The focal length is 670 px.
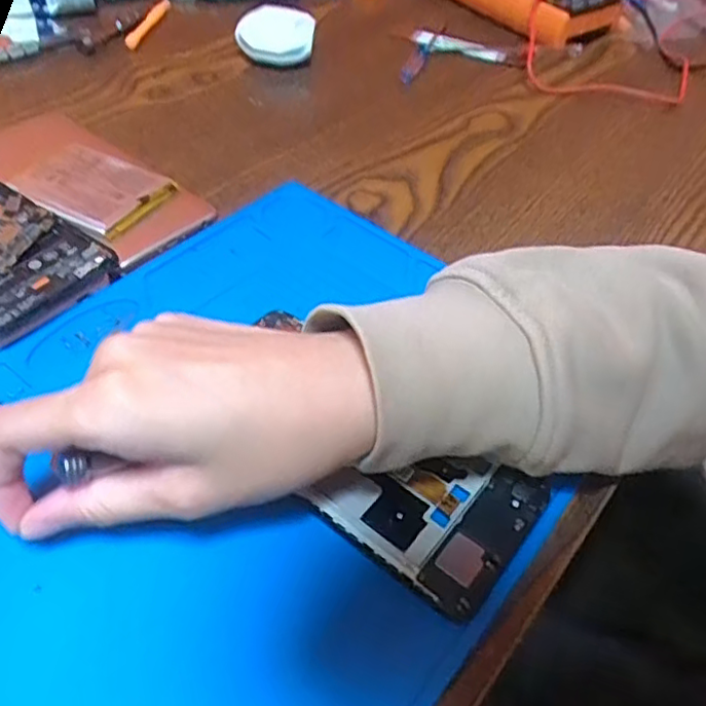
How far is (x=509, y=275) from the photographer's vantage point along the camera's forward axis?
258 mm

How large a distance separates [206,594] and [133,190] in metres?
0.232

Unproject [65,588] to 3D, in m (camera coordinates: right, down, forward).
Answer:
(-0.100, 0.081, 0.229)

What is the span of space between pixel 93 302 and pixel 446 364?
0.185 meters

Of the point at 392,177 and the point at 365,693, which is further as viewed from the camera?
the point at 392,177

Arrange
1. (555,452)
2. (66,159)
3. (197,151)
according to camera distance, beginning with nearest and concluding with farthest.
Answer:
(555,452), (66,159), (197,151)

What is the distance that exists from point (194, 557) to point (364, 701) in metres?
0.076

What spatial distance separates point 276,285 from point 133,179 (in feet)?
0.362

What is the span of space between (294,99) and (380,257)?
7.58 inches

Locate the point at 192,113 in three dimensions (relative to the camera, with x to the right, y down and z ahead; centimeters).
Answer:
(-10.9, -16.3, 45.2)

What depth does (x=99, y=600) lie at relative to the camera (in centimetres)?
22.8

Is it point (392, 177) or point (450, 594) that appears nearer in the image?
point (450, 594)

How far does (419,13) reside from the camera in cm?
62.9

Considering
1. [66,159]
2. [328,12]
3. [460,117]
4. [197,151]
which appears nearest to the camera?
[66,159]

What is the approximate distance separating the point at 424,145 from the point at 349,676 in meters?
0.343

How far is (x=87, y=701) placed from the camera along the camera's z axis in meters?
0.210

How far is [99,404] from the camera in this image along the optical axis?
0.190 meters

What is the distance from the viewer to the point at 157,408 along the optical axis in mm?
193

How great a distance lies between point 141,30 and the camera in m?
0.521

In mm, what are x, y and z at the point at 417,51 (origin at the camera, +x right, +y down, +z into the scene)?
(53, -248, 548)

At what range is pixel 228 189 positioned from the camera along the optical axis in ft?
1.297

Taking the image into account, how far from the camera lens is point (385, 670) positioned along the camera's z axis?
0.730 feet

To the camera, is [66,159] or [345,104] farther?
[345,104]
